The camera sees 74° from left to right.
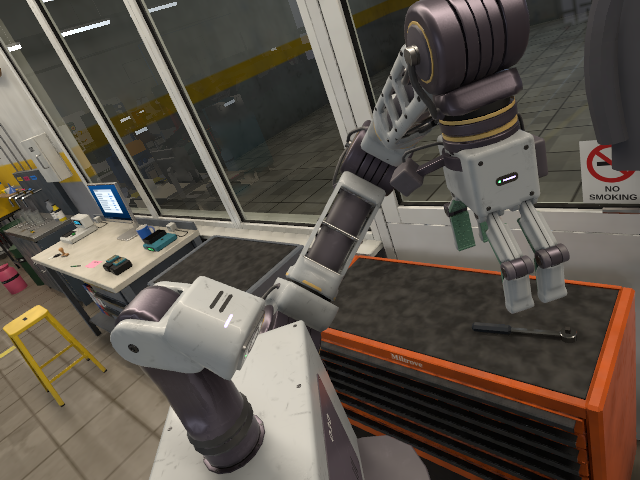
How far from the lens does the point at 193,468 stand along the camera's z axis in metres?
0.435

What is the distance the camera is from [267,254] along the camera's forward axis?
6.640 ft

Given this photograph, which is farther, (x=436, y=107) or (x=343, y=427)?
(x=343, y=427)

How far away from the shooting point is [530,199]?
1.222 feet

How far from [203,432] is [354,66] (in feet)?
4.482

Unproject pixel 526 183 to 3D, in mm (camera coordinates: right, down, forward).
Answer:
(173, -47, 358)

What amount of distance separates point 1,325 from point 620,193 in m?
5.987

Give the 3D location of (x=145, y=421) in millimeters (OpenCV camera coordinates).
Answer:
(-1104, 1148, 2702)

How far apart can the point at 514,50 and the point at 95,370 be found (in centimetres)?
384.6

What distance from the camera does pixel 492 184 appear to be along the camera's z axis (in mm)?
356

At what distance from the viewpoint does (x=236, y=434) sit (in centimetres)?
41.0

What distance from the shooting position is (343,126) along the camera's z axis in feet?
5.482

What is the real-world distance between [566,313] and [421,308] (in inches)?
16.80

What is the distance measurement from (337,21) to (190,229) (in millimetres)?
1727

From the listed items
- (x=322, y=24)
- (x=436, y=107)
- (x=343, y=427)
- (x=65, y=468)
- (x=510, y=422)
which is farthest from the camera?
(x=65, y=468)

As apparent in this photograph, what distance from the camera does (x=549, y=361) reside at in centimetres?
110.5

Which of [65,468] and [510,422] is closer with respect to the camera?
[510,422]

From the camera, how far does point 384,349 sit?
1.352 meters

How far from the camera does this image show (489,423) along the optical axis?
1198mm

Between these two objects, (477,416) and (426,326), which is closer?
(477,416)

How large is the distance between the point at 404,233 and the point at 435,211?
0.658 ft

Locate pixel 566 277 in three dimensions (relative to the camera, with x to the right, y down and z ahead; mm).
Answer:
(833, 127, 1443)

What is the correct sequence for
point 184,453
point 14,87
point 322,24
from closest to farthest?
point 184,453
point 322,24
point 14,87
